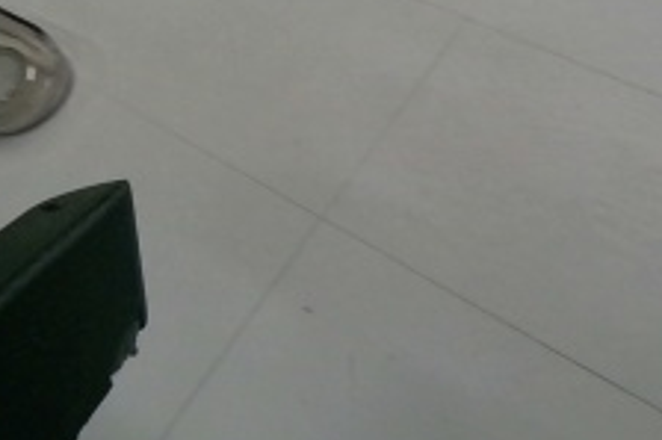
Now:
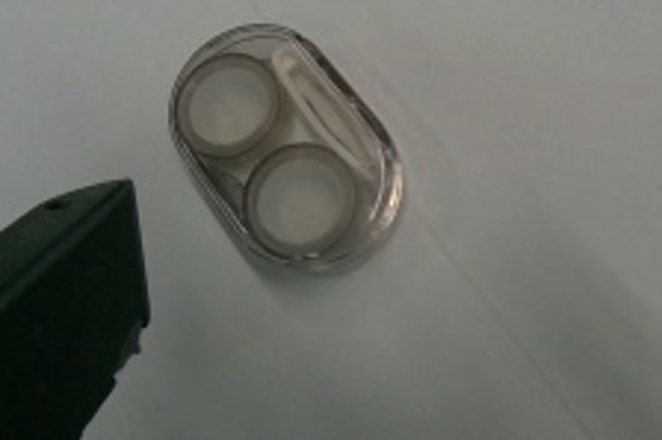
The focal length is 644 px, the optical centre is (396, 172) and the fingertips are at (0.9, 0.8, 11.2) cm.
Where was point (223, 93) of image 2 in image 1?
out of view
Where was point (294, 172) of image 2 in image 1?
out of view
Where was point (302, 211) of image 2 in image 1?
out of view
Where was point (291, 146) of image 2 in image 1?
out of view
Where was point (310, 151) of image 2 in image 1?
out of view
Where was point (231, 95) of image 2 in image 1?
out of view
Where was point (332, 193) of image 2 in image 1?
[10, 70]
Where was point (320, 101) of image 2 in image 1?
out of view
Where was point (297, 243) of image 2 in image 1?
out of view
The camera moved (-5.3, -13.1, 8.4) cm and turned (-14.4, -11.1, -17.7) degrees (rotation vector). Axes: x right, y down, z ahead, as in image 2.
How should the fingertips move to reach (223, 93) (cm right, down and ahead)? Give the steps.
Match in image 1: out of view, so can't triangulate
Depth ~ 15.2 cm
Right of the camera = (x - centre x) * depth / focal length = (223 - 396) * 15.2 / 644 = -4.1 cm
Down from the camera = (y - centre y) * depth / focal length = (93 - 172) * 15.2 / 644 = -1.9 cm
From the fingertips = (right, down, depth) - fingertips = (-4.1, -1.9, 15.2) - (0.9, 0.8, 11.2) = (-5.0, -2.7, 4.0) cm
Between the fingers? no
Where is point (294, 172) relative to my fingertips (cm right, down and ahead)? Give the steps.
Match in image 1: out of view, so can't triangulate
Depth ~ 14.4 cm
Right of the camera = (x - centre x) * depth / focal length = (294 - 396) * 14.4 / 644 = -2.3 cm
Down from the camera = (y - centre y) * depth / focal length = (172 - 172) * 14.4 / 644 = 0.0 cm
From the fingertips = (right, down, depth) - fingertips = (-2.3, 0.0, 14.4) - (0.9, 0.8, 11.2) = (-3.2, -0.8, 3.2) cm
Between the fingers? no
